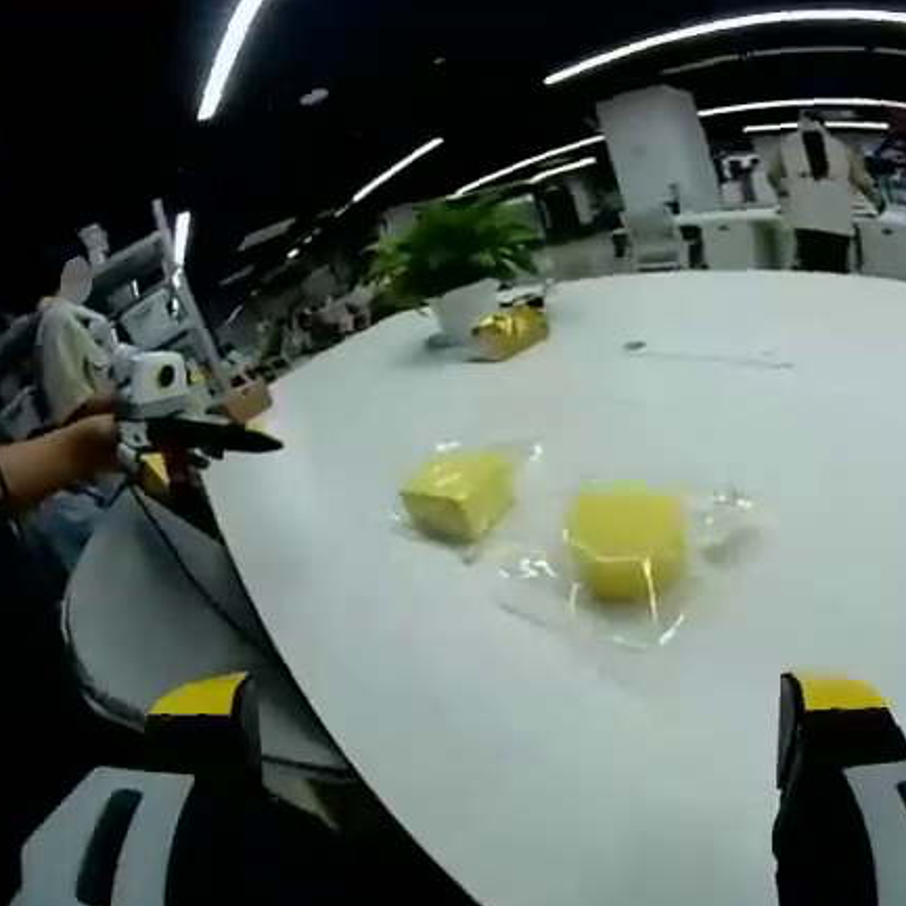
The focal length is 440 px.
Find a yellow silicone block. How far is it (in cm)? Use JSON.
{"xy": [626, 528], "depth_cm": 26.1}
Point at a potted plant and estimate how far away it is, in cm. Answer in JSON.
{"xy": [463, 245], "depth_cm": 79.3}
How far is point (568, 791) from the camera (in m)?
0.175
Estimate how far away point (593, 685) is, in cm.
22.3
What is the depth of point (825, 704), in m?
0.073
